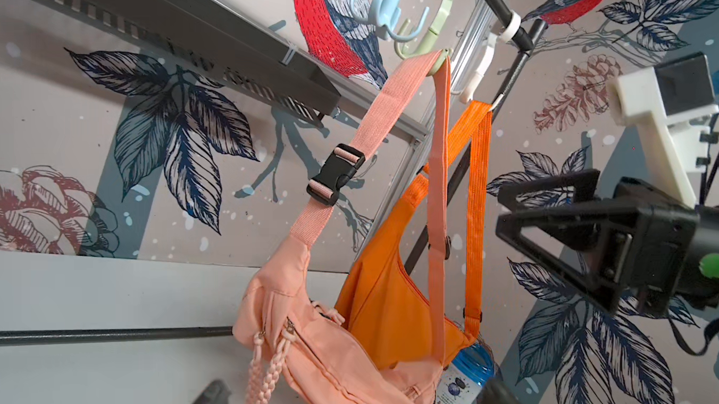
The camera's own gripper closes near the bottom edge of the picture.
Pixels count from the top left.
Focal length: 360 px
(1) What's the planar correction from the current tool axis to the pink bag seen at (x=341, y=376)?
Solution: Left by 1.1 centimeters, then down by 26.0 centimeters.
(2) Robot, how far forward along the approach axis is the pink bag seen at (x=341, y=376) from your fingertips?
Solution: 20.3 centimeters.
